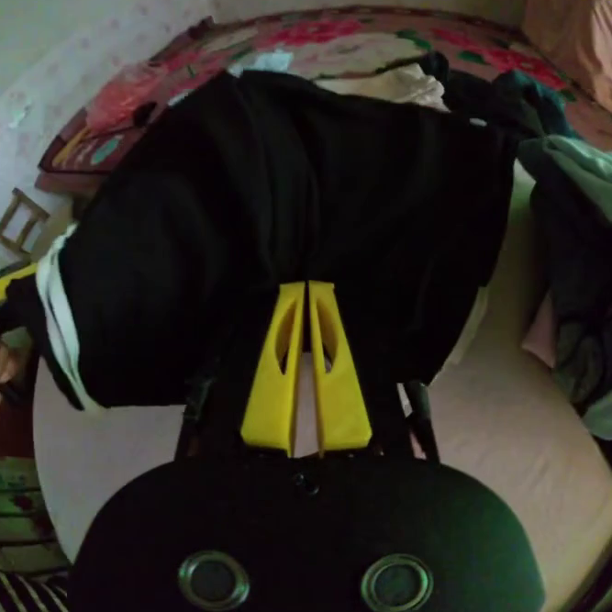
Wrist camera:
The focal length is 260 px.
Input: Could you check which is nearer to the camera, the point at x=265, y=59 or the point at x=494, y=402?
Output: the point at x=494, y=402
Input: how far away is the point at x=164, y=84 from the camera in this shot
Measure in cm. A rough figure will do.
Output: 82 centimetres
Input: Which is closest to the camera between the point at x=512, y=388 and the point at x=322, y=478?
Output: the point at x=322, y=478
